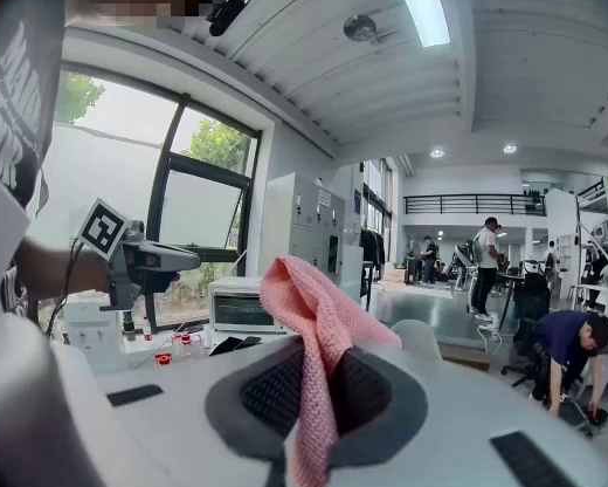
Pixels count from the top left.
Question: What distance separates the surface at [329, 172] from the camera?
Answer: 259.8 centimeters

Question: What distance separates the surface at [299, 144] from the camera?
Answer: 211.1 centimeters

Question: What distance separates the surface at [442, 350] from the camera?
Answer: 136.7 centimeters

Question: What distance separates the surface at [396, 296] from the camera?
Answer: 340.8 centimeters

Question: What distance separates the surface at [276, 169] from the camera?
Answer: 187.7 centimeters

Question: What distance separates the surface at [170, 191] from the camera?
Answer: 140.3 centimeters

